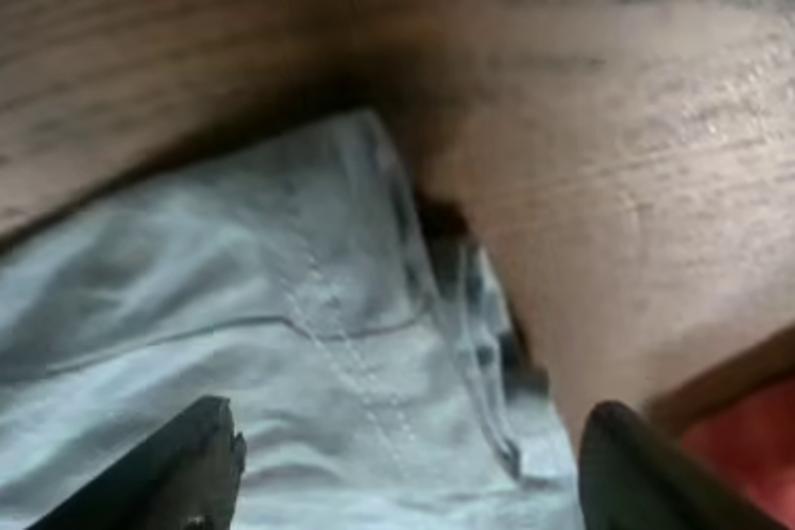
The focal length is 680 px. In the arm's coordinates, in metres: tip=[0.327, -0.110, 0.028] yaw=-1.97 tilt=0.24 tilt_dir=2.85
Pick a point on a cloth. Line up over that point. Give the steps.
Cloth: pixel (243, 283)
Where the gripper would land: (404, 292)
Offset right in the picture ≈ -0.027 m
Offset up in the picture ≈ 0.000 m
Picture right, in the arm's axes = (cos(yaw), sin(yaw)) = (cos(-1.97), sin(-1.97)) = (-0.389, -0.921)
Picture up, in the arm's axes = (-sin(yaw), cos(yaw)) = (0.921, -0.389)
Move = offset right × picture right + offset up × picture up = -0.027 × (-0.389, -0.921) + 0.000 × (0.921, -0.389) = (0.011, 0.025) m
Target = tip + move = (0.327, -0.110) + (0.011, 0.025) = (0.338, -0.085) m
Distance to move = √(0.011² + 0.025²) = 0.027 m
Lined up before moving (within 0.02 m)? 0.027 ≥ 0.02, so no
